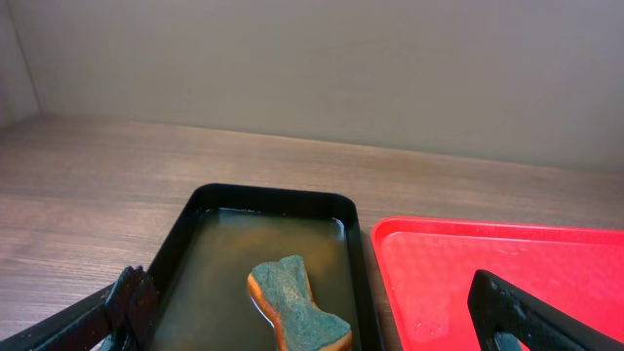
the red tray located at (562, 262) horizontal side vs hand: Right
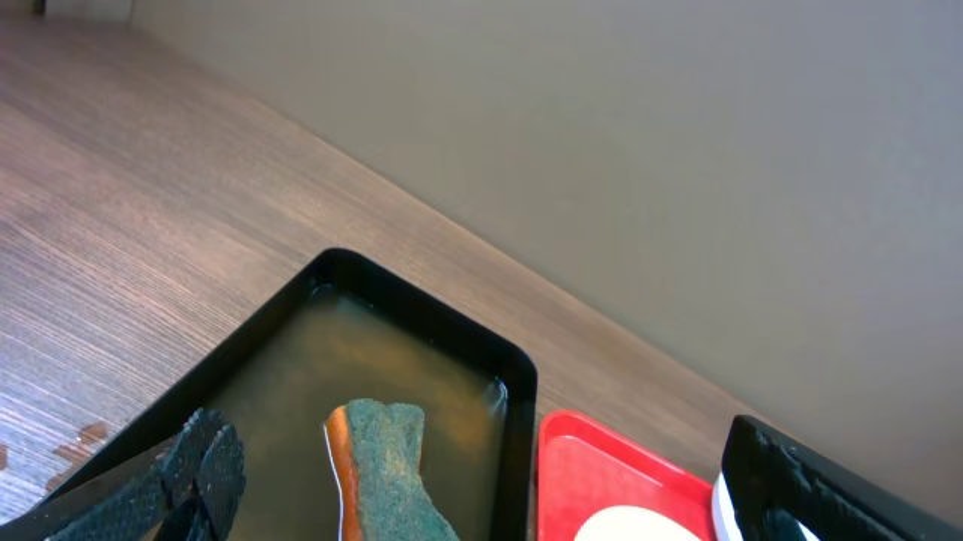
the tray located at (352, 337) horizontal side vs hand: Left
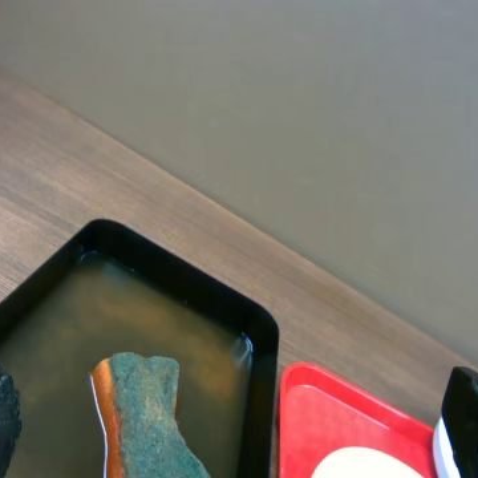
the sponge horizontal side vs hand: Left
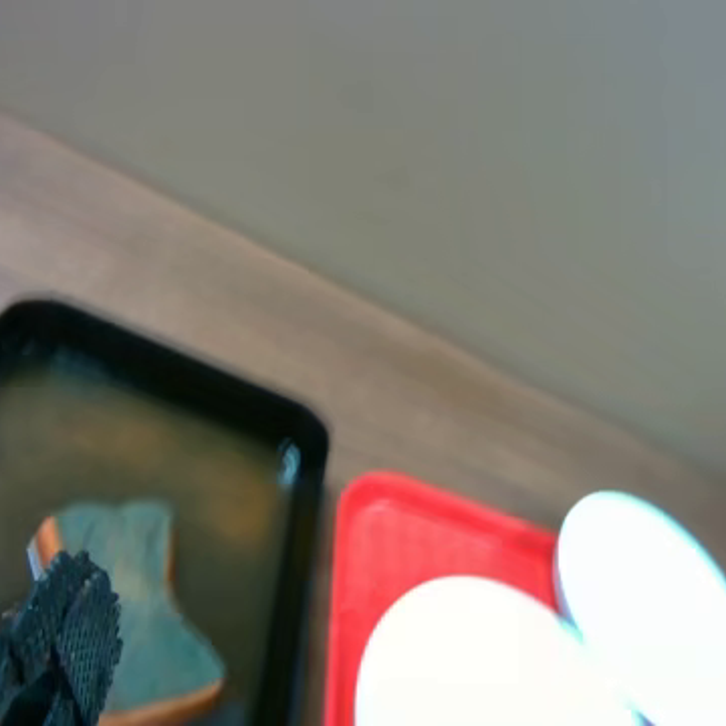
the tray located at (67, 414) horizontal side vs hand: Left
